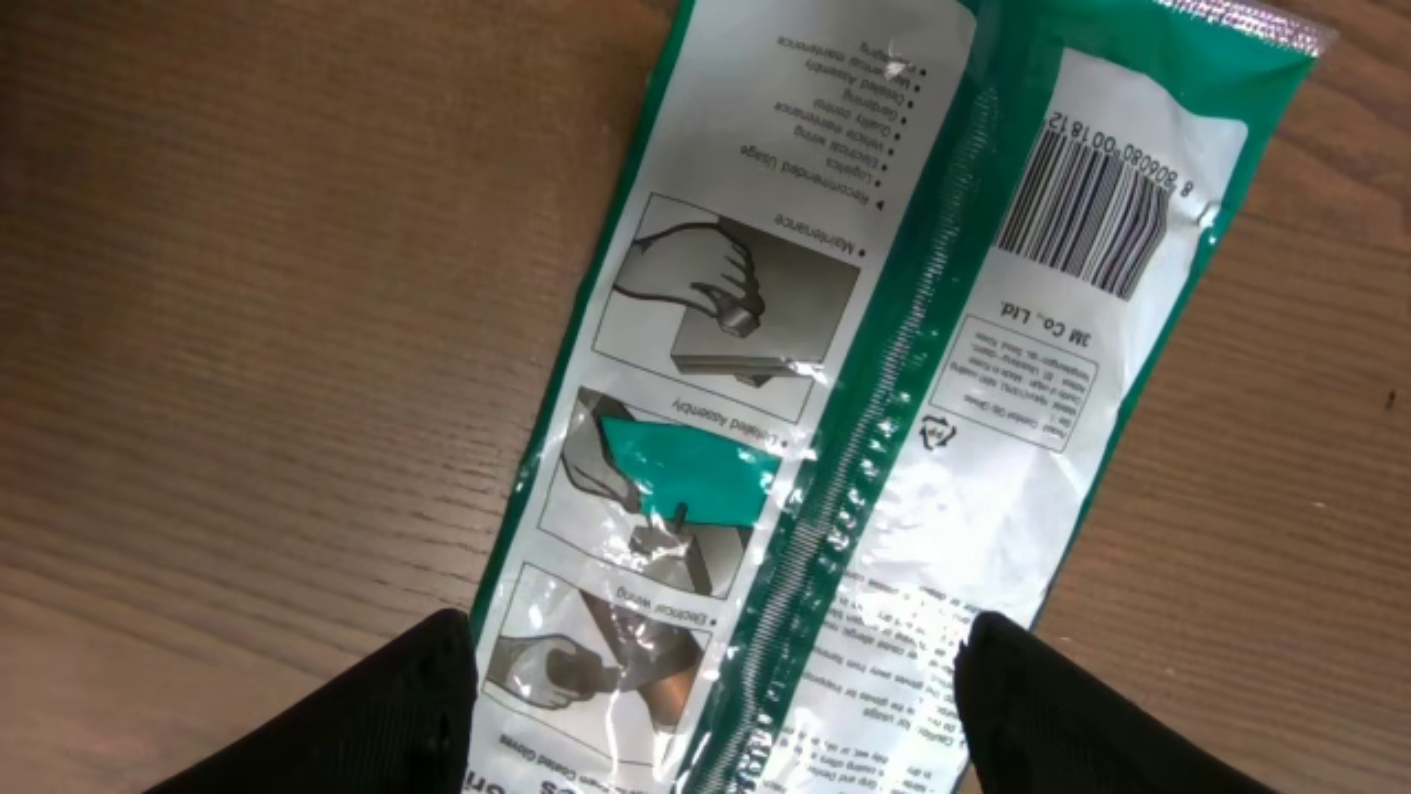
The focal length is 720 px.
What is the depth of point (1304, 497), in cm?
18.6
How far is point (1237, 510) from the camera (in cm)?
18.6
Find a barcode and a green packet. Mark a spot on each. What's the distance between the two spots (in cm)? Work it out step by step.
Barcode: pixel (1085, 223), depth ≈ 15.6 cm
Green packet: pixel (938, 177), depth ≈ 15.5 cm
Difference in the image plane ≈ 3.4 cm
Depth difference = 15.6 - 15.5 = 0.1 cm
Total distance = sqrt(difference in the image plane^2 + depth difference^2) = sqrt(3.4^2 + 0.1^2) = 3.4 cm
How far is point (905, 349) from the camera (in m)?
0.163
